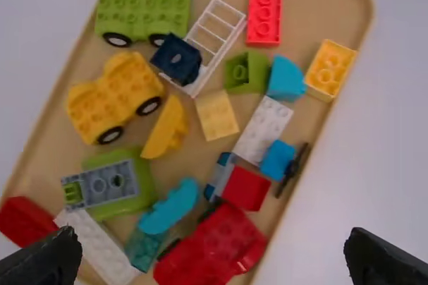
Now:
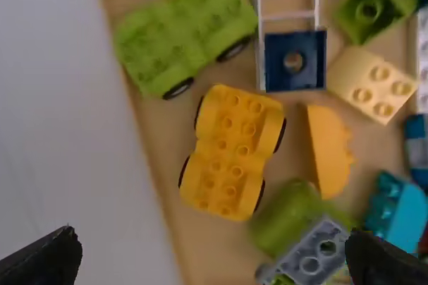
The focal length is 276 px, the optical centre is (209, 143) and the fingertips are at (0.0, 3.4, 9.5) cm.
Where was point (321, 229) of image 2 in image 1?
[121, 166]
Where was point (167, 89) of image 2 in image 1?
[108, 30]
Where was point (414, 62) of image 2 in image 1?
[247, 119]
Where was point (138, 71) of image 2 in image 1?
[102, 12]
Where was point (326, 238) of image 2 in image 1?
[120, 173]
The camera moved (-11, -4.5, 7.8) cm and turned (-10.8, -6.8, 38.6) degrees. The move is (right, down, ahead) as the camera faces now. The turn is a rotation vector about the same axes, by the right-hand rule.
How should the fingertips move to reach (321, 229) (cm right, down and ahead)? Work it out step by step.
Match in image 1: (121, 166)
Lens distortion: small
Corrected for the turn = (121, 166) rotated by (10.8, 6.8, -38.6) degrees = (170, 155)
Parallax in x = 170 - 321 = -151 px
Pixels from centre = 170 - 209 = -39 px
Depth = (focal length × move right - pixels from centre × move ahead) / parallax = (276 × (-11) - (-39) × 7.8) / (-151) = (-3036 - (-304.2)) / (-151) = -2731.8 / (-151) = 18.1 cm
Right of the camera = (x - centre x) × depth / focal length = (321 - 209) × 18.1 / 276 = 7.3 cm
Down from the camera = (y - centre y) × depth / focal length = (229 - 143) × 18.1 / 276 = 5.6 cm
From the fingertips = (right, down, depth) - fingertips = (7.3, 5.6, 18.1) - (0.0, 3.4, 9.5) = (7.3, 2.2, 8.6) cm
Between the fingers? no
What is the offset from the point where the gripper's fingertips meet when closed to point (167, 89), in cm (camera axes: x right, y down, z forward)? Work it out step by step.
Match in image 1: (108, 30)
Lens distortion: small
Corrected for the turn = (108, 30) rotated by (10.8, 6.8, -38.6) degrees = (70, 58)
Parallax in x = 70 - 167 = -97 px
Pixels from centre = 70 - 209 = -139 px
Depth = (focal length × move right - pixels from centre × move ahead) / parallax = (276 × (-11) - (-139) × 7.8) / (-97) = (-3036 - (-1084.2)) / (-97) = -1951.8 / (-97) = 20.1 cm
Right of the camera = (x - centre x) × depth / focal length = (167 - 209) × 20.1 / 276 = -3.1 cm
Down from the camera = (y - centre y) × depth / focal length = (89 - 143) × 20.1 / 276 = -3.9 cm
From the fingertips = (right, down, depth) - fingertips = (-3.1, -3.9, 20.1) - (0.0, 3.4, 9.5) = (-3.1, -7.3, 10.6) cm
Between the fingers? no
